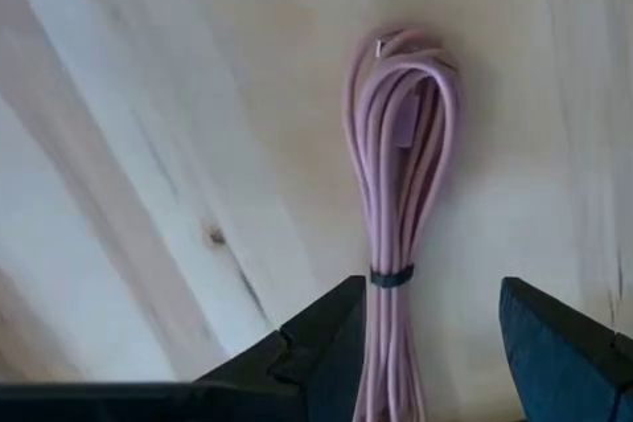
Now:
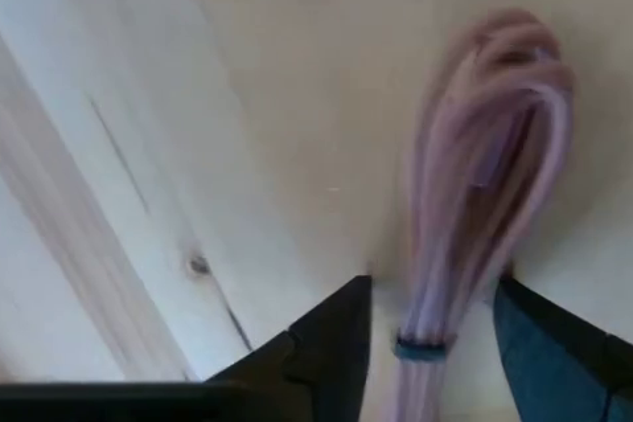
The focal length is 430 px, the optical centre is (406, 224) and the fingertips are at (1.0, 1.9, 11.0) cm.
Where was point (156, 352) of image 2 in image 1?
[182, 312]
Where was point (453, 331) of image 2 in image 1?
[409, 261]
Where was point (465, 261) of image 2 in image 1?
[406, 206]
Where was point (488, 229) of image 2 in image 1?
[418, 178]
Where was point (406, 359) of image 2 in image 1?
[377, 286]
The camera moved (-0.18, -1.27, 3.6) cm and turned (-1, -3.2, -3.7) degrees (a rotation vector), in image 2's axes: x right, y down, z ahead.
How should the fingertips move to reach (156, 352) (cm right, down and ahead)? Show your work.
In image 1: (182, 312)
Lens distortion: small
Corrected for the turn = (182, 312) rotated by (1, 3.2, 3.7) degrees = (208, 289)
Shift in y = 289 - 352 = -63 px
Pixels from centre = 289 - 224 = 65 px
Depth = (focal length · move down - pixels from centre · move ahead) / shift = (430 · (-1.27) - 65 · 3.6) / (-63) = (-546.1 - 234) / (-63) = -780.1 / (-63) = 12.4 cm
Right of the camera = (x - centre x) · depth / focal length = (156 - 406) · 12.4 / 430 = -7.2 cm
Down from the camera = (y - centre y) · depth / focal length = (352 - 224) · 12.4 / 430 = 3.7 cm
From the fingertips = (right, down, depth) - fingertips = (-7.2, 3.7, 12.4) - (1.0, 1.9, 11.0) = (-8.2, 1.8, 1.4) cm
Would closing now pinch that exact spot? no
